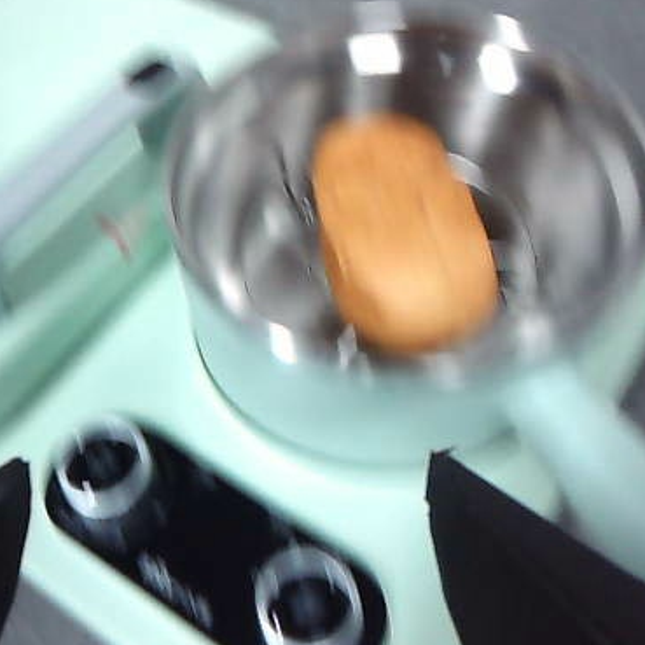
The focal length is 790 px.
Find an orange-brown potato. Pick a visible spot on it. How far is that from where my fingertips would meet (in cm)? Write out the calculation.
Where the fingertips would meet: at (233, 482), depth ≈ 12.3 cm
Orange-brown potato: at (406, 242), depth ≈ 24.3 cm
Ahead = object depth − fingertip depth = 24.3 − 12.3 = 12.0 cm
Right of the fingertips ≈ 5.4 cm
Down from the fingertips ≈ -4.5 cm
Total distance = √(ahead² + right² + down²) = √(12.0² + 5.4² + (-4.5)²) = 13.9 cm
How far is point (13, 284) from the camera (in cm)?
29.9
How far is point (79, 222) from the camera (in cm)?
31.6
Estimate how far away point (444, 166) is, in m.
0.261
